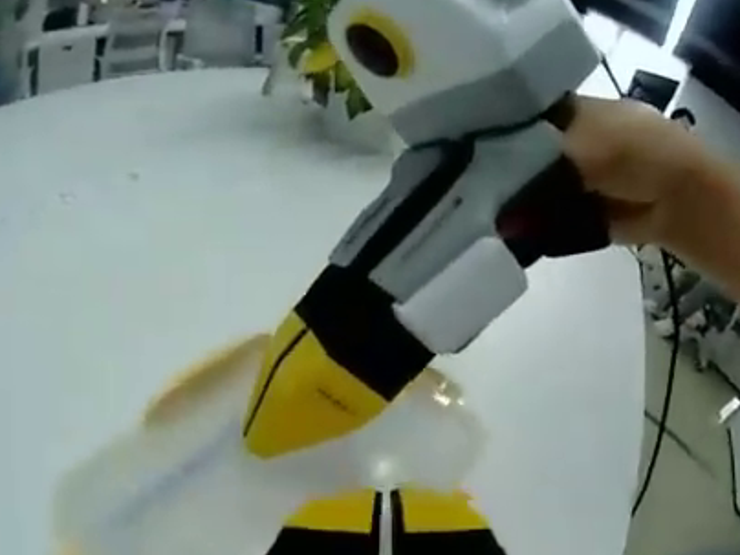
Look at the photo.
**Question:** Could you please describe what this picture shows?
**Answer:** A hand holds a white, grey, black and yellow handheld device with a tapered tip over a white table, with a blurry translucent item below it, a leafy plant at the table's edge and an office-like room in the background.

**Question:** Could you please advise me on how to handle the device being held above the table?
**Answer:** Grip it firmly by its handle and keep the tapered end pointed away from people.

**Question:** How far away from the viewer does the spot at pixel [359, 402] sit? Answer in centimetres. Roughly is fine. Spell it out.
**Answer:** ten centimetres

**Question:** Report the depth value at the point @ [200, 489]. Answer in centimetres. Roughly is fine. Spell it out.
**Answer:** seventeen centimetres

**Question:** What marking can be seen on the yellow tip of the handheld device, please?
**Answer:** A thin dark line and small dark lettering-like marks

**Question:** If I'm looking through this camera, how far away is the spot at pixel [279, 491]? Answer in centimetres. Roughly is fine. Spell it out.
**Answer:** eighteen centimetres

